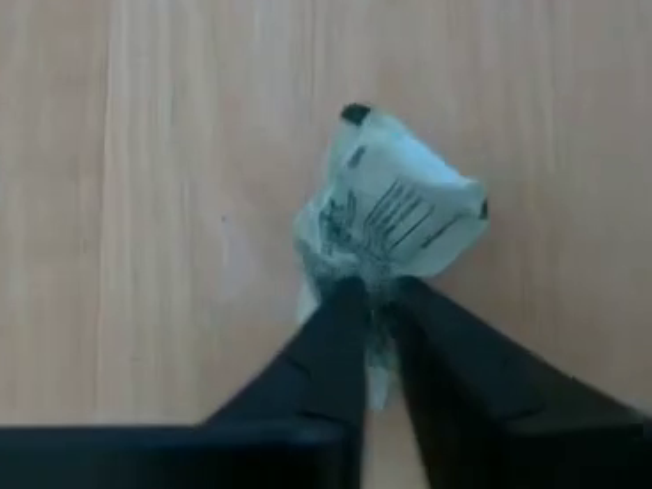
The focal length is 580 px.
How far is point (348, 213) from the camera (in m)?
0.108
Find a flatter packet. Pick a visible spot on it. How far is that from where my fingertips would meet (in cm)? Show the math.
Where the fingertips would meet: at (374, 296), depth: about 11.0 cm
Flatter packet: at (394, 217), depth: about 10.6 cm
Forward = object depth - fingertip depth = 10.6 - 11.0 = -0.4 cm
Right of the fingertips: about 0.3 cm
Down from the fingertips: about -1.5 cm
Total distance = sqrt(forward^2 + right^2 + down^2) = sqrt((-0.4)^2 + 0.3^2 + (-1.5)^2) = 1.6 cm
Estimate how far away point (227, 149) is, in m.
0.112
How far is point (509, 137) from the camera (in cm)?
10.1
